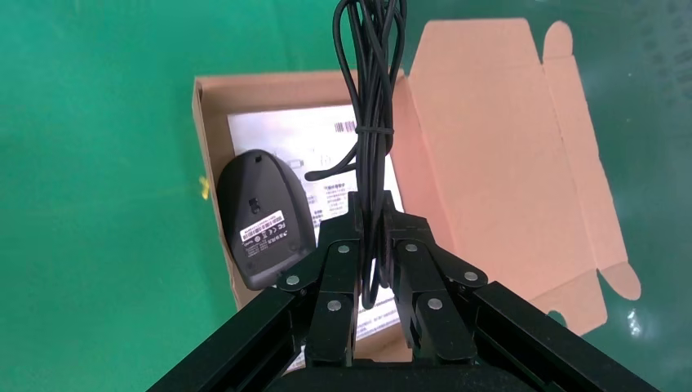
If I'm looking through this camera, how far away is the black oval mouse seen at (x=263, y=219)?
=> It's about 24.9 centimetres away.
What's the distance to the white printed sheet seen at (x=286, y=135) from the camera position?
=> Somewhere near 30.7 centimetres.
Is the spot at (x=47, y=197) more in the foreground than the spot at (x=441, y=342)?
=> no
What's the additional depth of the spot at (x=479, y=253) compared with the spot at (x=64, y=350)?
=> Around 9.4 centimetres deeper.
